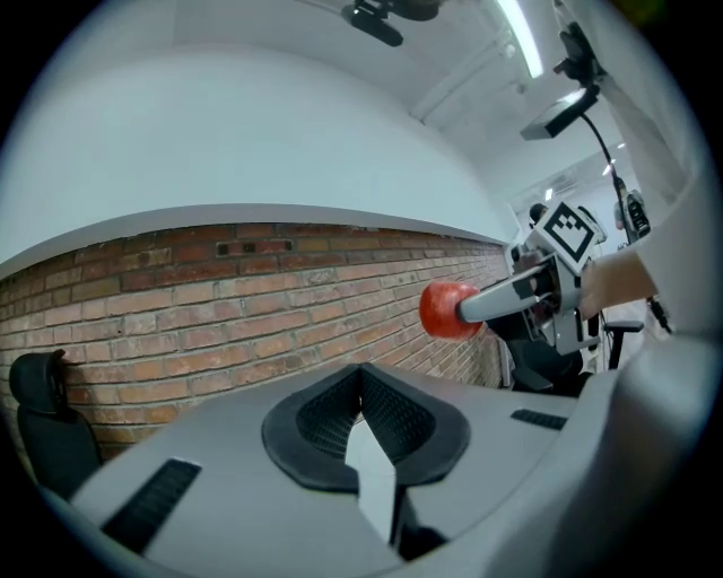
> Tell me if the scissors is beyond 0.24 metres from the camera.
not found
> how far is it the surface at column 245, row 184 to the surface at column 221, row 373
0.470 metres
